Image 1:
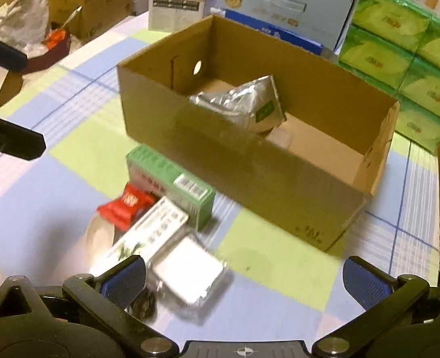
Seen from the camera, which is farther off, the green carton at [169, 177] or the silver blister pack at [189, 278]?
The green carton.
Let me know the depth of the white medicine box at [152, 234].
I'd say 322 millimetres.
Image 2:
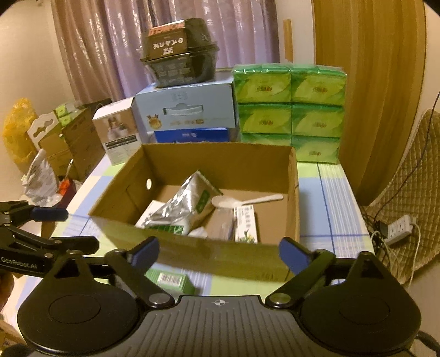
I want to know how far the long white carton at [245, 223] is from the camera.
Around 378 millimetres.
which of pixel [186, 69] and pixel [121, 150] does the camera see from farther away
I think pixel [121, 150].
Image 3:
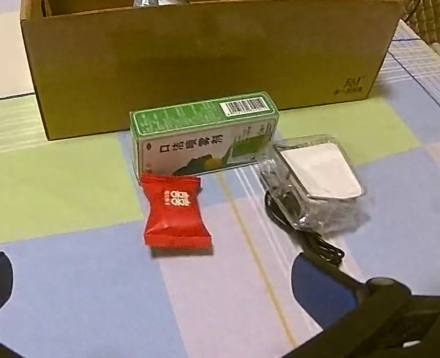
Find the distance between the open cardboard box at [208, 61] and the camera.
The open cardboard box at [208, 61] sits about 340 millimetres away.
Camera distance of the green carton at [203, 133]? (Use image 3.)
About 319 millimetres from the camera.
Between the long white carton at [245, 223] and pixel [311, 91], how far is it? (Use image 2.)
I get 326 millimetres.
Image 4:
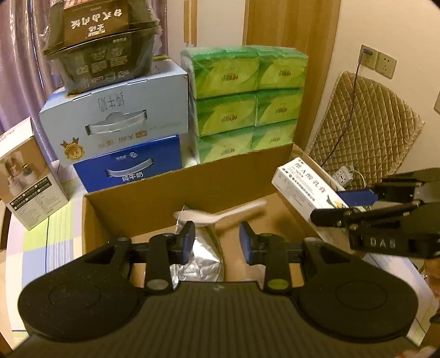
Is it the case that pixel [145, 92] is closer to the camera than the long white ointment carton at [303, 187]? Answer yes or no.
No
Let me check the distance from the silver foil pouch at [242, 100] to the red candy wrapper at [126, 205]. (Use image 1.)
approx 222 millimetres
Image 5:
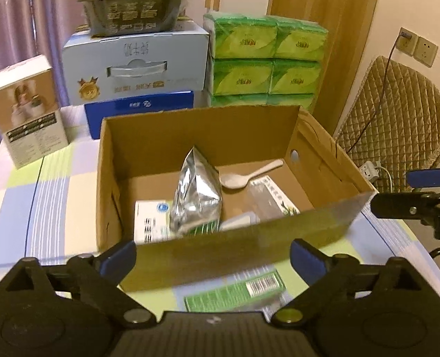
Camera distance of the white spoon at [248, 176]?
The white spoon at [248, 176] sits about 467 millimetres away.
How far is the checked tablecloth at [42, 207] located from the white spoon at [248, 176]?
376 millimetres or so.
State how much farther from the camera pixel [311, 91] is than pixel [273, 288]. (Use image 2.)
I'd say 88 millimetres.
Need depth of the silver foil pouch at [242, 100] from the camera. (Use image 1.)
The depth is 435 millimetres.
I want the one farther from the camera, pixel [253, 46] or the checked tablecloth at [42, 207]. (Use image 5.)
Pixel [253, 46], by depth.
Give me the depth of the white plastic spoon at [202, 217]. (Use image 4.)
Its depth is about 304 millimetres.
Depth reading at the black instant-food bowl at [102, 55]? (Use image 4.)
Approximately 237 millimetres.
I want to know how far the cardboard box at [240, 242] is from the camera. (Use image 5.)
264 millimetres or so.
